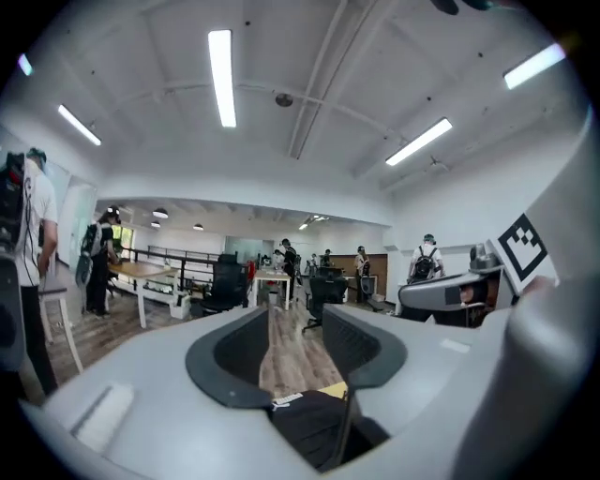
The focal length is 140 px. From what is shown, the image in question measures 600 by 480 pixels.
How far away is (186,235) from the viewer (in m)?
4.29

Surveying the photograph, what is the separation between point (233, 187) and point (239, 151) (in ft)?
3.03

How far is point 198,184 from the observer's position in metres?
2.48

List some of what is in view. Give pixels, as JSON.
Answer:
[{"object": "backpack", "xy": [314, 421]}]

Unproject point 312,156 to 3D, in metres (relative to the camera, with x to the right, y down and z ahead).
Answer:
(0.399, -1.907, 3.022)

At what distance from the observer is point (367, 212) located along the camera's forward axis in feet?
10.80

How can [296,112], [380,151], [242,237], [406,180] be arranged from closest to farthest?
1. [296,112]
2. [380,151]
3. [406,180]
4. [242,237]

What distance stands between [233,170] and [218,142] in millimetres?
863

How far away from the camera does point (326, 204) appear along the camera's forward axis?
3052mm

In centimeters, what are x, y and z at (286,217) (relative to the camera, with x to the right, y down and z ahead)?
(-33.6, -71.4, 509.2)

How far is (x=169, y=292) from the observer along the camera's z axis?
2.29 meters

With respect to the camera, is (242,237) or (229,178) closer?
(229,178)

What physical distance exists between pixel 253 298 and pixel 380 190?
4.29 m

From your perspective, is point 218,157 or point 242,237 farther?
point 242,237

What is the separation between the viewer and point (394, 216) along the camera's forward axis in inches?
137.65

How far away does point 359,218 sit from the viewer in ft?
10.47

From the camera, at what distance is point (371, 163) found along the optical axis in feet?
9.09

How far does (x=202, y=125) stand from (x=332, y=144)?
2.85 m
